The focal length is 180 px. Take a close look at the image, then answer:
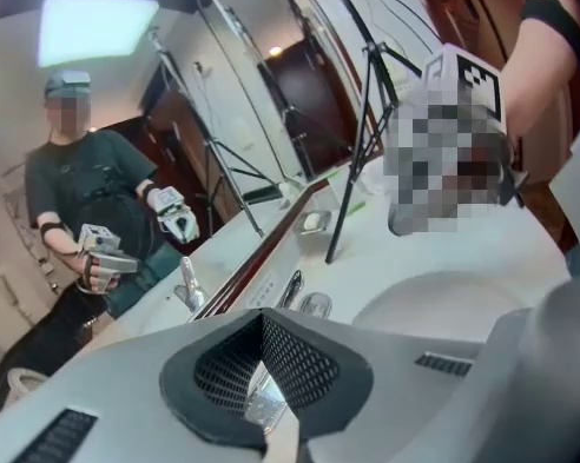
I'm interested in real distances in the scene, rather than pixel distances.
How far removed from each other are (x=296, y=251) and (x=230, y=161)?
53.6 centimetres

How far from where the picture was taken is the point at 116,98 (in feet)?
2.545

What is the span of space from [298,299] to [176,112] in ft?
5.332

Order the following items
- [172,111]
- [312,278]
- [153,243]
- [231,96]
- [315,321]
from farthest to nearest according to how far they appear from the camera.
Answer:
[172,111]
[231,96]
[153,243]
[312,278]
[315,321]

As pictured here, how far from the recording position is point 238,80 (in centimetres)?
68.0

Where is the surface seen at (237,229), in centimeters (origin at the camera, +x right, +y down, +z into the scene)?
(-25.3, -1.0, 83.4)

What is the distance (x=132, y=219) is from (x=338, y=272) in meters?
0.741

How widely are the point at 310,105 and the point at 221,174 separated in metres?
0.498

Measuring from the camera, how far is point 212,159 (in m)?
0.638

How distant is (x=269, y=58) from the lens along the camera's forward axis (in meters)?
0.593

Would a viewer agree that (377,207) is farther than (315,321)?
Yes

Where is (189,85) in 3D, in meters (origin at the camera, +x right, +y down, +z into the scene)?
(-0.551, -0.849, 0.725)

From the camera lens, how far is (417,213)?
0.504 ft

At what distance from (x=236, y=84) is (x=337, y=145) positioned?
1.936 feet

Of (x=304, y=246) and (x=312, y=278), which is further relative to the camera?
(x=304, y=246)

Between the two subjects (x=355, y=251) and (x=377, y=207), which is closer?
(x=355, y=251)

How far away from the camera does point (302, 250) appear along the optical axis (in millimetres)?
488

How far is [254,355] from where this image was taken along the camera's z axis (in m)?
0.097

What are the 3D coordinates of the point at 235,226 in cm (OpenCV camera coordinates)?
(-27.7, -2.3, 87.1)

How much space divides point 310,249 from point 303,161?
0.486 metres

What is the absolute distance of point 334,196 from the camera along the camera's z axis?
583 millimetres

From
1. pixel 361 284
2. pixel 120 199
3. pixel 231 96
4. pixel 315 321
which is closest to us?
pixel 315 321

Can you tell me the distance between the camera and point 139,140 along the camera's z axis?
42.36 inches
